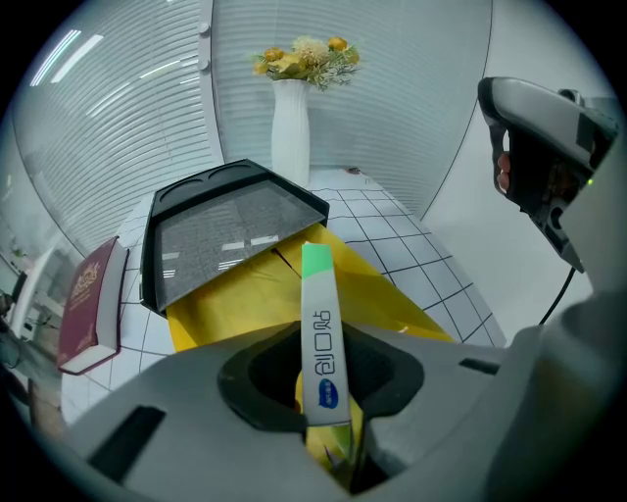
- If you measured from the camera, would the gridded bench at (411,246) or the package at (322,344) be closer?
- The package
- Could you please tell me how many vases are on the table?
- There is one vase on the table.
- Which has the larger depth value, the spot at (369,342) or the spot at (282,254)?
- The spot at (282,254)
- The black tray at (220,230) — depth, in centimetres?
- 15.3 centimeters
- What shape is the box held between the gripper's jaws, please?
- Long, narrow and rectangular
- I'm checking: the spot at (382,236) further than 12 centimeters from the camera? (yes/no)
- Yes
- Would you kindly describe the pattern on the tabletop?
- The tabletop has a grid of dark lines on a white background.
